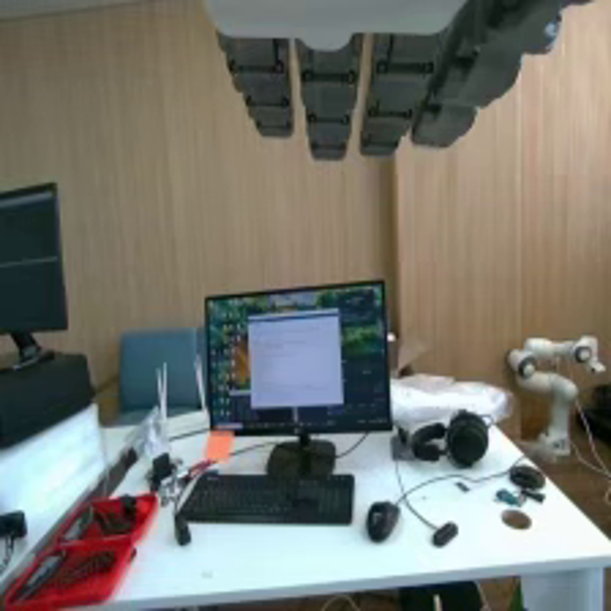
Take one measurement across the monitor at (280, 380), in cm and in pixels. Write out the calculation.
Actual size ≈ 52.4 cm
Edges: (207, 385), (384, 375)
Size in pixels = √((384 − 207)² + (385 − 375)²) = 177 px
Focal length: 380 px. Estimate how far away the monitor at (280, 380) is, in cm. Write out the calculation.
Depth = focal length × actual size / size in pixels = 380 × 52.4 / 177 = 112.5 cm
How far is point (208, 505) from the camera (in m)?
0.950
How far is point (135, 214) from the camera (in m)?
2.741
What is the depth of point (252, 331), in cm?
110.9
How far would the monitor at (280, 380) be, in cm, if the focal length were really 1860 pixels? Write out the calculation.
Depth = focal length × actual size / size in pixels = 1860 × 52.4 / 177 = 550.6 cm
